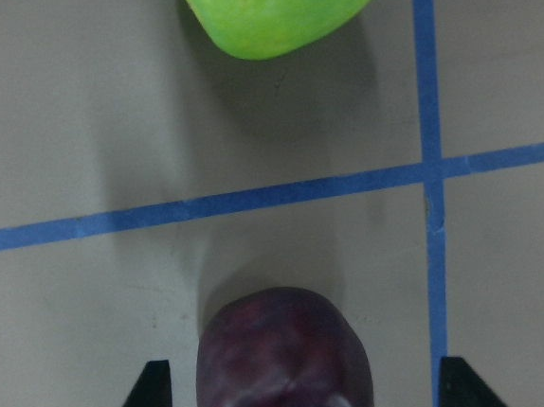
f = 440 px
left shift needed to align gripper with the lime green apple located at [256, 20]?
Yep.
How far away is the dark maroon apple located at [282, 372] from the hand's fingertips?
0.8 centimetres.
